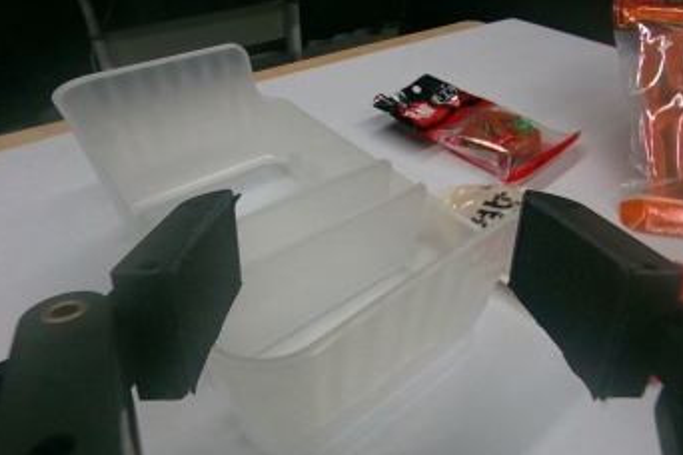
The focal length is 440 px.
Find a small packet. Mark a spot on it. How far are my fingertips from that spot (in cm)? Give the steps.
Where the fingertips would meet: at (368, 212), depth ≈ 10.8 cm
Small packet: at (482, 132), depth ≈ 34.9 cm
Forward = object depth - fingertip depth = 34.9 - 10.8 = 24.1 cm
Right of the fingertips ≈ 10.2 cm
Down from the fingertips ≈ -7.5 cm
Straight-line distance = sqrt(forward^2 + right^2 + down^2) = sqrt(24.1^2 + 10.2^2 + (-7.5)^2) = 27.2 cm
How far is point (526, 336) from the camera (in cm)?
22.7
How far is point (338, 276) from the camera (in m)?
0.222
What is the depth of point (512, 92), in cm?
45.8
